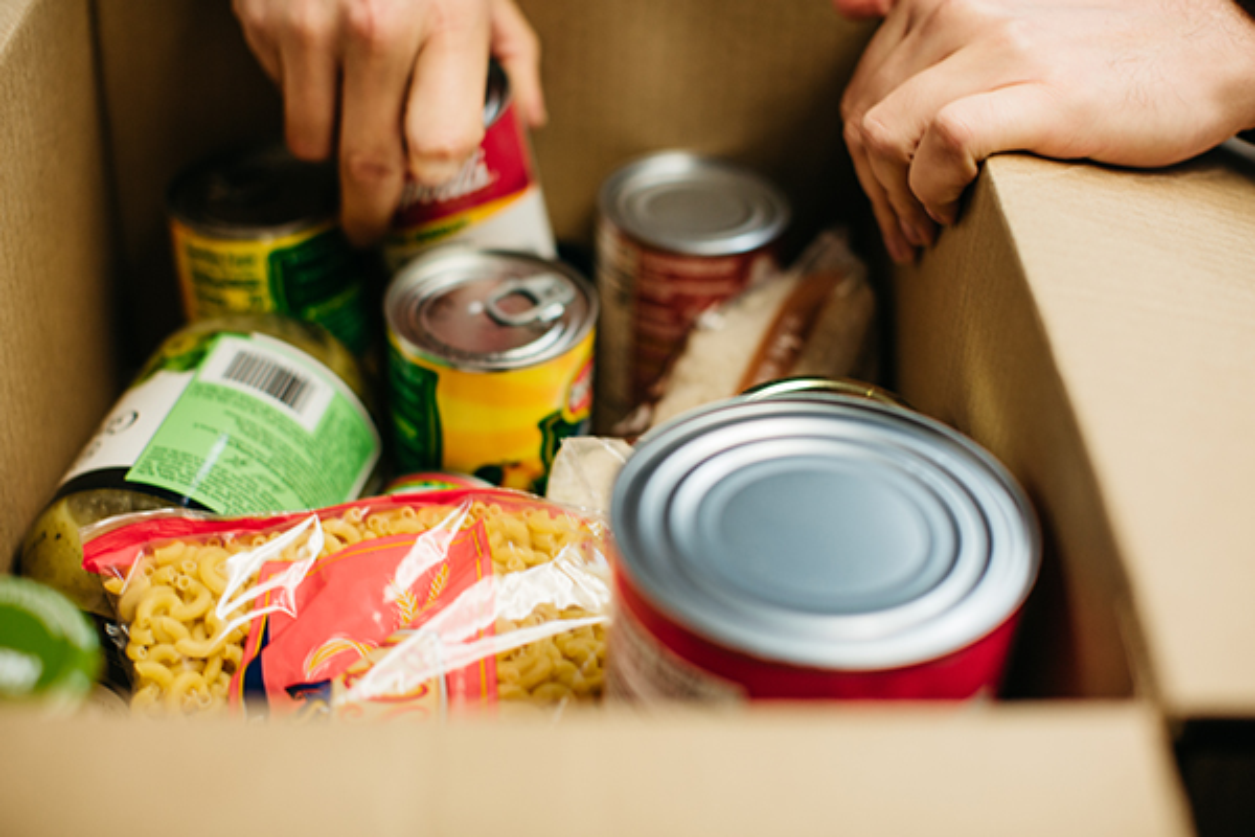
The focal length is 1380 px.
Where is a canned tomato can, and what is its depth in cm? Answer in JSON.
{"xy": [816, 555], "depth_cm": 32.8}
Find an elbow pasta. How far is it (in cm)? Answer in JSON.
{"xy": [222, 601], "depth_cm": 40.5}
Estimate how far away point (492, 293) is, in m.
0.526
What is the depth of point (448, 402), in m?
0.489
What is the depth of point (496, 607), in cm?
40.4
